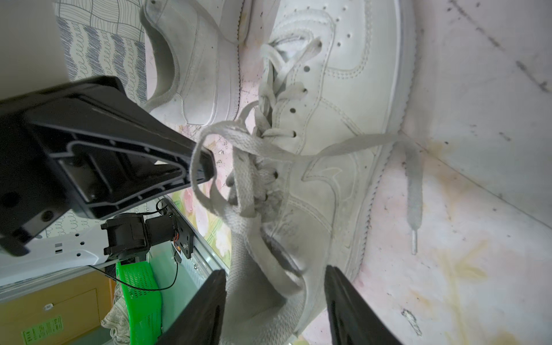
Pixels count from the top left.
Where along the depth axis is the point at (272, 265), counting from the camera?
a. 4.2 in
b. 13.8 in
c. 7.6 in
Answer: a
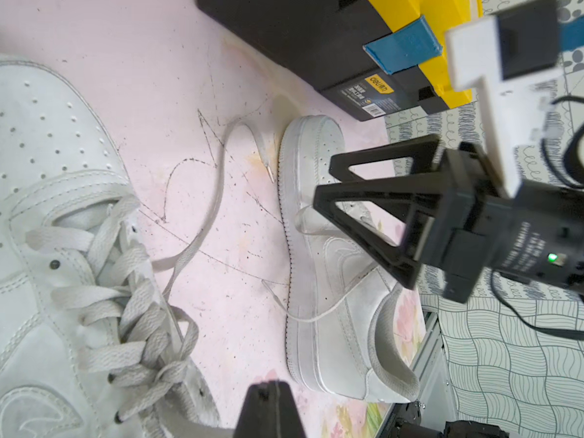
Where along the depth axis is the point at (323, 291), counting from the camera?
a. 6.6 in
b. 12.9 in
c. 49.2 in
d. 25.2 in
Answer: b
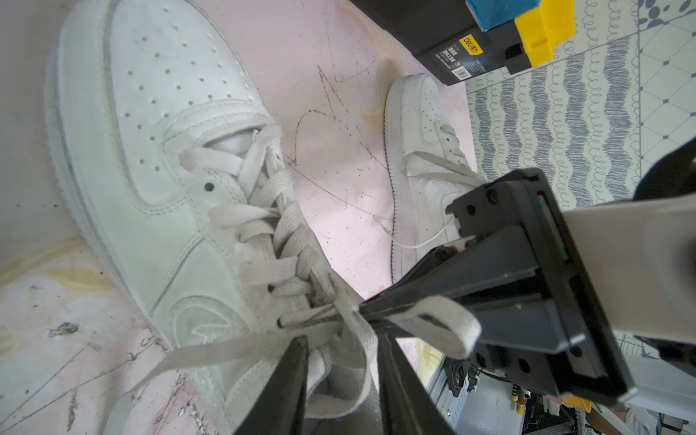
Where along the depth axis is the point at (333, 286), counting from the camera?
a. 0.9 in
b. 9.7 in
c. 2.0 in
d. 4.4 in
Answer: d
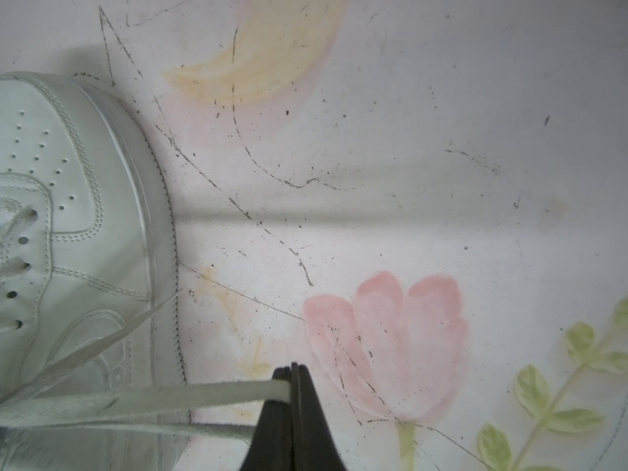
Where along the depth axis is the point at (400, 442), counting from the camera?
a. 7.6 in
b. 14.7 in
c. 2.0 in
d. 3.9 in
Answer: a
